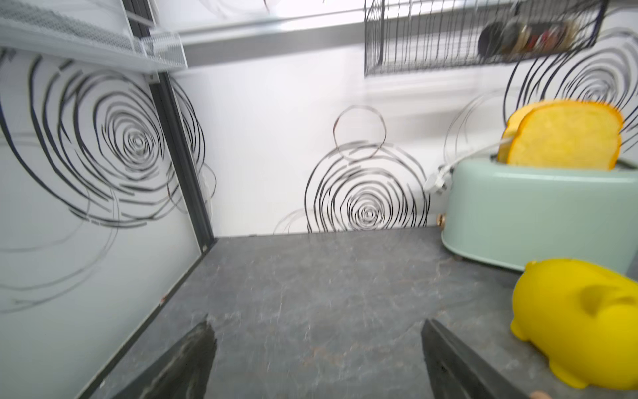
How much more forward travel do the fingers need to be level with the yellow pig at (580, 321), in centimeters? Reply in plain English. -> About 7.3 cm along the axis.
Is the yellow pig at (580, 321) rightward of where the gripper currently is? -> yes
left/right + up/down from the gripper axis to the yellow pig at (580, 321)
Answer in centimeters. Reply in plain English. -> Move the gripper 24.1 cm right and 9.5 cm down.
